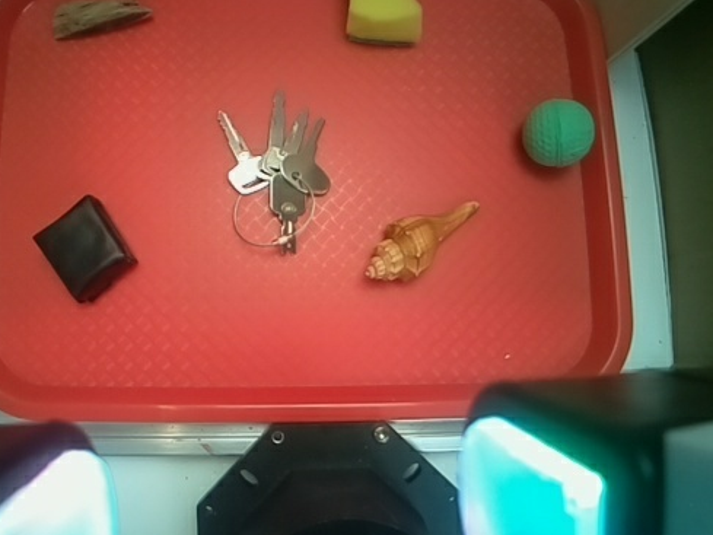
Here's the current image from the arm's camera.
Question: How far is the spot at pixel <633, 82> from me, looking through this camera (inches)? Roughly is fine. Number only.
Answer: 13

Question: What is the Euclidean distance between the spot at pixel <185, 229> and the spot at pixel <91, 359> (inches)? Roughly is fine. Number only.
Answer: 4

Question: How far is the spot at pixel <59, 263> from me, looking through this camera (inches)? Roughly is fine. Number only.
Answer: 10

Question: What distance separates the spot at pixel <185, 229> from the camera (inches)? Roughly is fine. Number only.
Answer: 11

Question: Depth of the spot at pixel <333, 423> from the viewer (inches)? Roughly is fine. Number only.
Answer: 11

